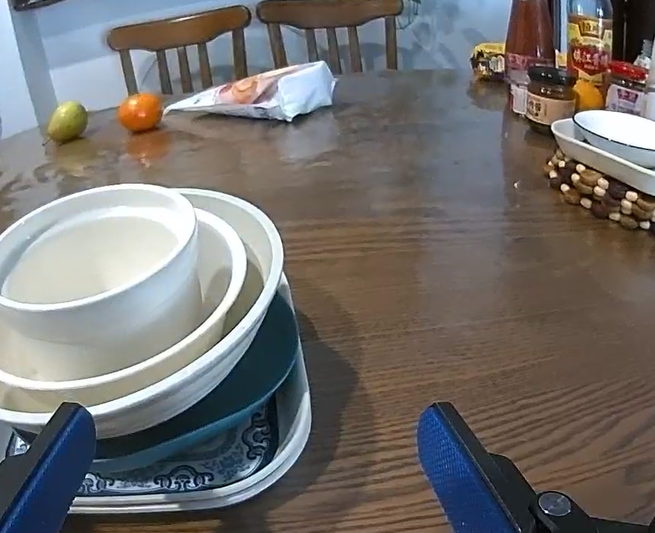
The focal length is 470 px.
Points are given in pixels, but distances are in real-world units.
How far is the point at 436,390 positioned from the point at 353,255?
0.374 feet

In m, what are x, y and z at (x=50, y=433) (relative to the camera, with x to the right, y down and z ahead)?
(-0.058, 0.036, 0.083)

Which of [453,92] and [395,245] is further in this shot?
[453,92]

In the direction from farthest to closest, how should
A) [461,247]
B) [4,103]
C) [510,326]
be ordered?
1. [4,103]
2. [461,247]
3. [510,326]

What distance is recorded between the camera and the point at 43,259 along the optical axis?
0.166 metres

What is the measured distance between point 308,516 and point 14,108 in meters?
1.620

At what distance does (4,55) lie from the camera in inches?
44.82

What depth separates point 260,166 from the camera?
41.9cm

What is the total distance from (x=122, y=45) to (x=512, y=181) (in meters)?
1.244

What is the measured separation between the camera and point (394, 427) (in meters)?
0.181

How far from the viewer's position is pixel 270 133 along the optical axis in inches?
19.76

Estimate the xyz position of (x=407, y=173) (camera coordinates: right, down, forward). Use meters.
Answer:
(0.069, -0.078, 0.391)

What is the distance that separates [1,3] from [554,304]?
1.626 m

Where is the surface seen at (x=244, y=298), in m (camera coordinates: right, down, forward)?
(-0.027, 0.011, 0.153)

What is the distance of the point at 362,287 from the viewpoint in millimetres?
259

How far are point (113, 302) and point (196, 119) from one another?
1.697ft

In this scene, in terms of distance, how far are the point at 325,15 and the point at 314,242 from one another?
46.24 inches

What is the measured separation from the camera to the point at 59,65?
1.336 metres

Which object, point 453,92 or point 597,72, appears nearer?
point 597,72

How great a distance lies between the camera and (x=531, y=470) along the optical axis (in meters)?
0.158

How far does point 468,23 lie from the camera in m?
1.424

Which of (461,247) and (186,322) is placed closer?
(186,322)

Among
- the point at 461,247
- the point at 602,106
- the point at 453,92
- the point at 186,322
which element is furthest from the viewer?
the point at 453,92
